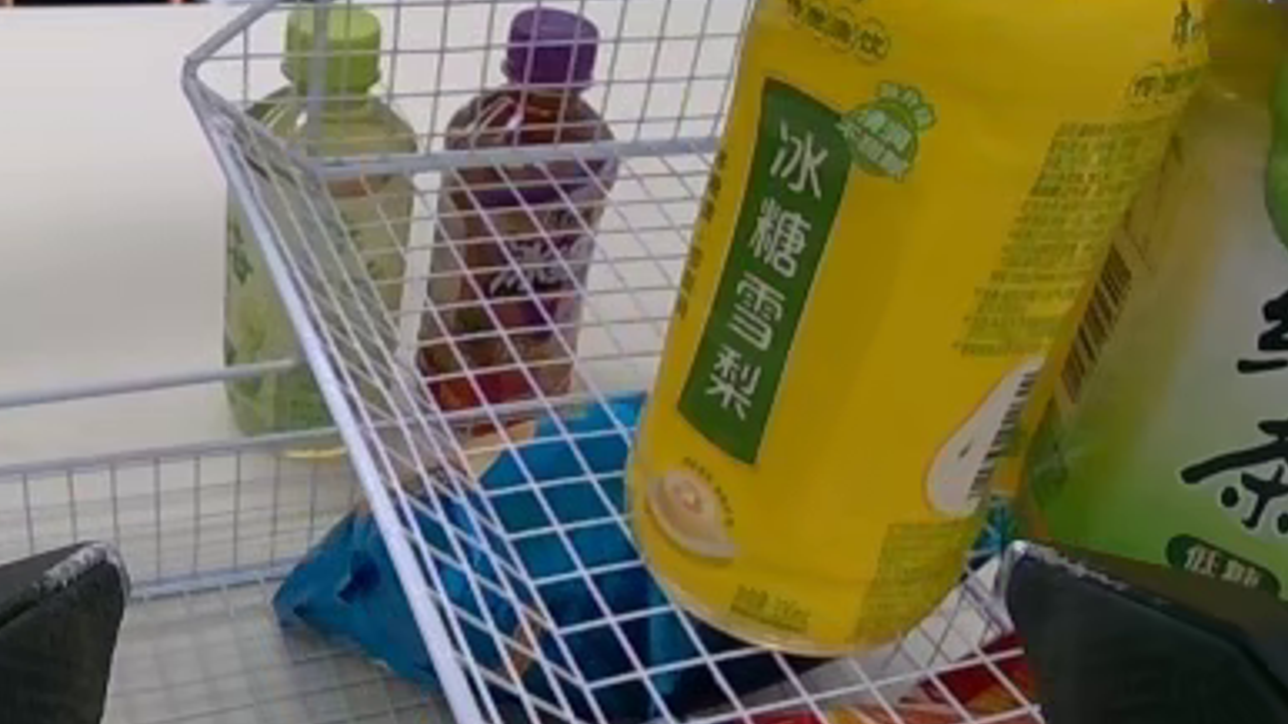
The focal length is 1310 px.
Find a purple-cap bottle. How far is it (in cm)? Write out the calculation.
Position in the image: (552, 48)
Opposite edges: (507, 42), (596, 55)
Apparent size = sqrt((596 - 507)**2 + (55 - 42)**2) = 90 px
Actual size ~ 2.7 cm
Distance = focal length * actual size / apparent size = 1310 * 2.7 / 90 = 39.3 cm
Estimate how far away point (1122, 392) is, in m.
0.196
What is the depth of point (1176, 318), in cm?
18.5
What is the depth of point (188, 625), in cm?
38.7
